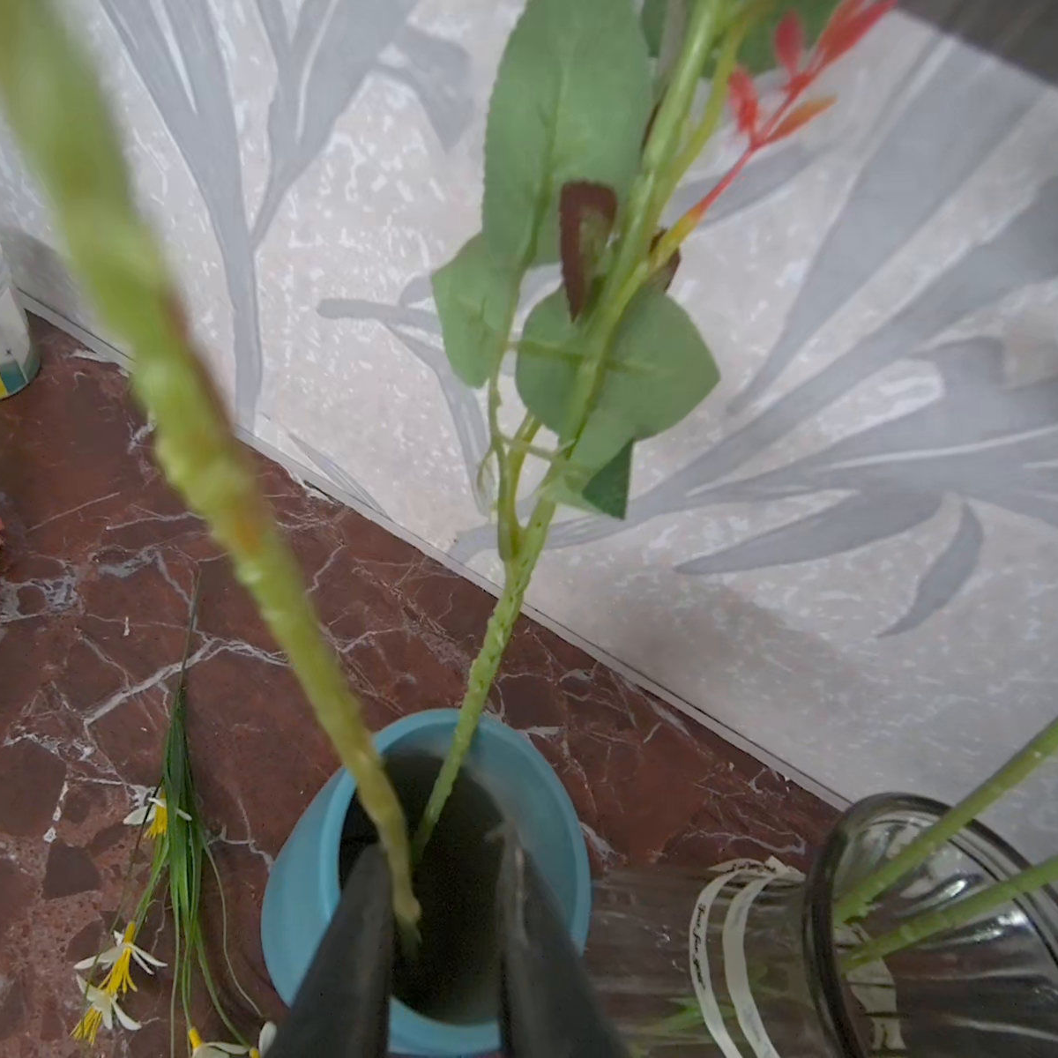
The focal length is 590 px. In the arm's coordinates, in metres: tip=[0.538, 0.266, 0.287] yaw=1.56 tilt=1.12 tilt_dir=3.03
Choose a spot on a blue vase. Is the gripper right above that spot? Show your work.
Blue vase: pixel (503, 769)
Spot straight below the gripper: (334, 970)
Offset right in the image ≈ 0.031 m
Offset up in the image ≈ 0.036 m
Image right, in the arm's axes = (cos(yaw), sin(yaw)) = (cos(1.56), sin(1.56)) = (0.011, 1.000)
Image up, in the arm's axes = (-sin(yaw), cos(yaw)) = (-1.000, 0.011)
Move = offset right × image right + offset up × image up = 0.031 × (0.011, 1.000) + 0.036 × (-1.000, 0.011) = (-0.036, 0.031) m
Goal = tip + move = (0.538, 0.266) + (-0.036, 0.031) = (0.502, 0.297) m
Distance to move = √((-0.036)² + 0.031²) = 0.048 m
Lined up (within 0.02 m)? 0.048 ≥ 0.02, so no
